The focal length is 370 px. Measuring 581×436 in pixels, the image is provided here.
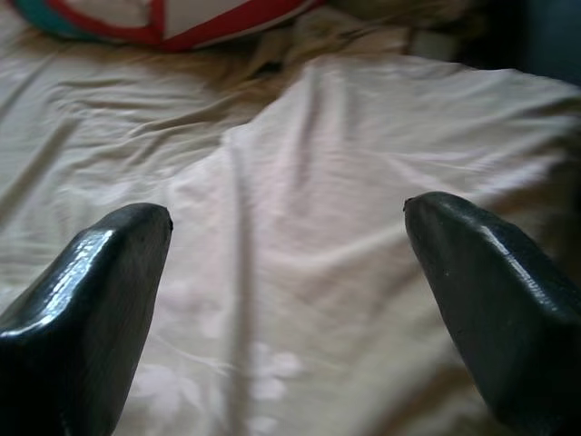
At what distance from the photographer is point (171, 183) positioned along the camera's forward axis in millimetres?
392

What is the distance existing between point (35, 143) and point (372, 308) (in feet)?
2.093

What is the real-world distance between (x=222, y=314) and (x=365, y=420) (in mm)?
117

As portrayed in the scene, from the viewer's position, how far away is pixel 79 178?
1.818ft

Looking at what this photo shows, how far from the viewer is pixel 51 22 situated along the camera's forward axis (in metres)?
0.850

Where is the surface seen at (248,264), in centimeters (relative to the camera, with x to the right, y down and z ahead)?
(-3.2, 4.1, 29.3)

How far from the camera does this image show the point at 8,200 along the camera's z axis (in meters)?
0.530

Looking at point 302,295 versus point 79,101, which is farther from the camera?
point 79,101

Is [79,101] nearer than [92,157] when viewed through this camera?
No

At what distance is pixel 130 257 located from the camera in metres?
0.074

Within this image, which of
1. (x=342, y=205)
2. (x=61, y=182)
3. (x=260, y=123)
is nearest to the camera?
(x=342, y=205)

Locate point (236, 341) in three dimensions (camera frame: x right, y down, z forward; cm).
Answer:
(-3.5, 8.6, 24.4)

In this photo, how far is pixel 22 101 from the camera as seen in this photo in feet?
2.351

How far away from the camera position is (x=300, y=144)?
397 mm

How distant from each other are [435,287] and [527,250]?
28 millimetres

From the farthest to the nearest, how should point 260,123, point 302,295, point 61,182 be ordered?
point 61,182, point 260,123, point 302,295

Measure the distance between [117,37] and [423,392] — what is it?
0.909 metres

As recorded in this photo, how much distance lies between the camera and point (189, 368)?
0.237 m

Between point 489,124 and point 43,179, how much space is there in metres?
0.614

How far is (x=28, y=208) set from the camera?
51.7cm

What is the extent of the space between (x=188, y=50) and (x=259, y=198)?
586mm

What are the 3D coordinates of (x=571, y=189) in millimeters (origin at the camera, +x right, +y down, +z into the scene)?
(277, -24, 351)

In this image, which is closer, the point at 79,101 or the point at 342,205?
the point at 342,205
